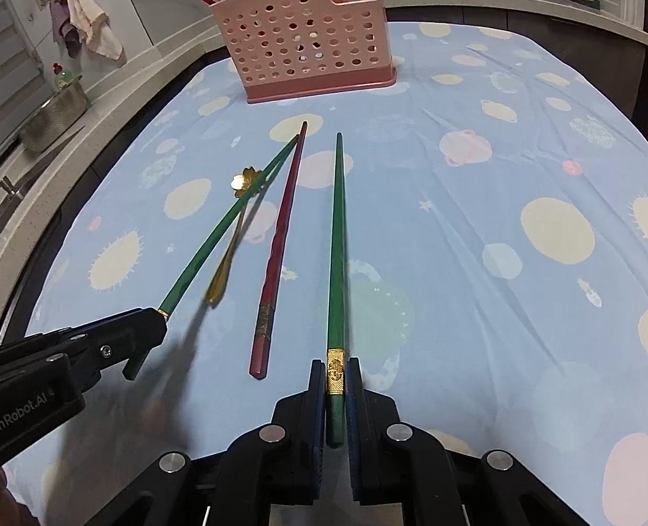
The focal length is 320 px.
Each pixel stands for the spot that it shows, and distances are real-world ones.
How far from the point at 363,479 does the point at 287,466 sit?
0.019 meters

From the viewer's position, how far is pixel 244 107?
0.365 m

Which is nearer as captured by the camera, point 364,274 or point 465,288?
point 465,288

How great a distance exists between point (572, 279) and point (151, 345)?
22.0cm

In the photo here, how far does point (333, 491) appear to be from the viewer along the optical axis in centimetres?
11.0

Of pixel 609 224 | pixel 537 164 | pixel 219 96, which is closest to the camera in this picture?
pixel 609 224

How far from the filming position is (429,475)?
0.059 metres

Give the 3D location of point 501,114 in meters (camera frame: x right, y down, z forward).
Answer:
(0.158, -0.140, 0.241)

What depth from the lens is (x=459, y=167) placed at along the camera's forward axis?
0.207 m

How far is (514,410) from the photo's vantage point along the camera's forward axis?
11.1 centimetres

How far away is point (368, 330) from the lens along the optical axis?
15.2 cm

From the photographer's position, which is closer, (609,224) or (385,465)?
(385,465)

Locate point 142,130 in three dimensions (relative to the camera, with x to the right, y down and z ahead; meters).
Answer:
(-0.350, -0.263, 0.516)

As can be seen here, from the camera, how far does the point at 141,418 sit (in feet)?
0.492

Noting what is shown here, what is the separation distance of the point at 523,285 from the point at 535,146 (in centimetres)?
13.9

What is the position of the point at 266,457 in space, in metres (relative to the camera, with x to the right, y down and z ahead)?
(-0.015, 0.048, 0.069)

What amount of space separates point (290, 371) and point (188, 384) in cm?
6.0

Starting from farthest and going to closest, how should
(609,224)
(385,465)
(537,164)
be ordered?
(537,164) > (609,224) > (385,465)

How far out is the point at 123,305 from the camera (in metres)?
0.209

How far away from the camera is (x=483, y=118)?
24.1 centimetres

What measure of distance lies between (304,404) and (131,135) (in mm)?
609

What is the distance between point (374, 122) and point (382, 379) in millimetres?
221

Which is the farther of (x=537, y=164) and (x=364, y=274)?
(x=537, y=164)
